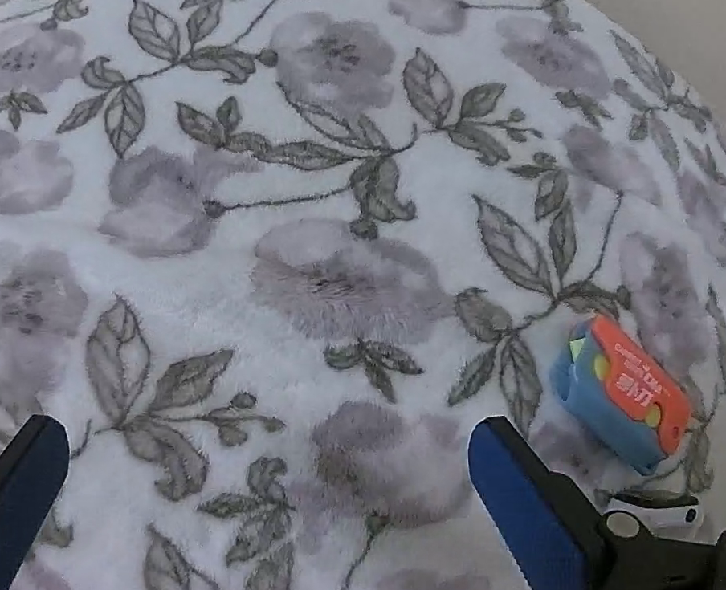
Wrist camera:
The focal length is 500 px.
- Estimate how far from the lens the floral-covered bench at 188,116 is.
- I'd say 20.3 cm.
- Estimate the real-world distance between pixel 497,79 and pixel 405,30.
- The distance is about 5.6 cm.
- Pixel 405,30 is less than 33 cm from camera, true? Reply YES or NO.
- YES
